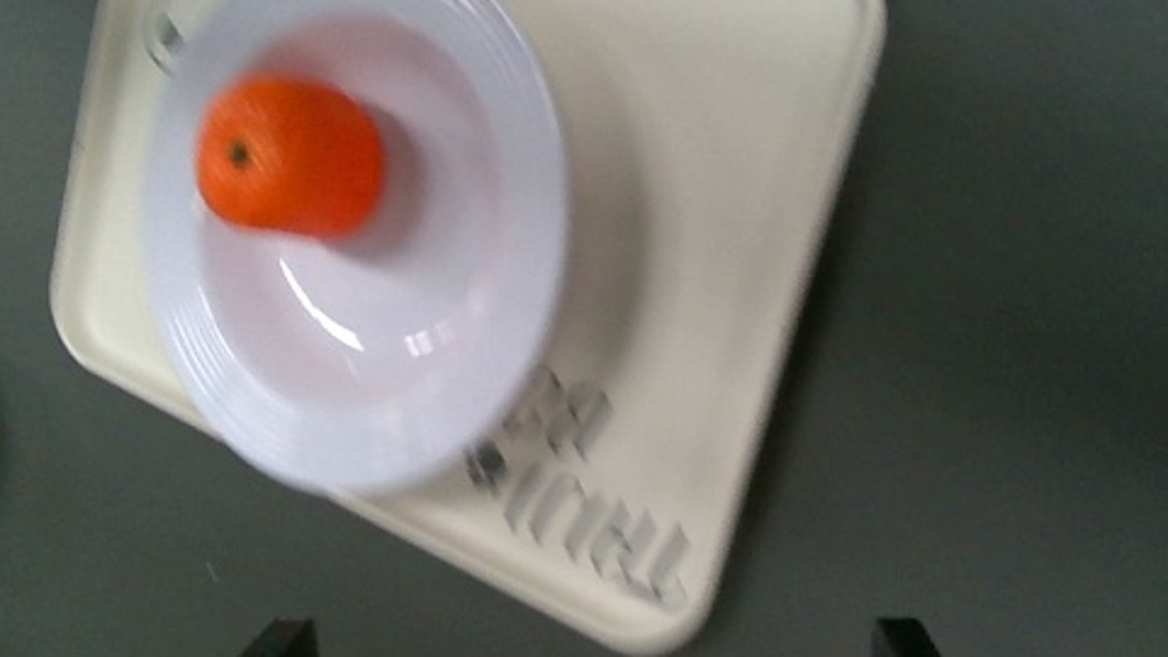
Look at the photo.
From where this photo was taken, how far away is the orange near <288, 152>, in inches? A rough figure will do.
14
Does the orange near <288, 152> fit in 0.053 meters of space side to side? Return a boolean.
false
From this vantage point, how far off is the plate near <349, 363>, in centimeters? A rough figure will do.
42
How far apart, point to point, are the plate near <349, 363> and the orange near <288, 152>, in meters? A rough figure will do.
0.11
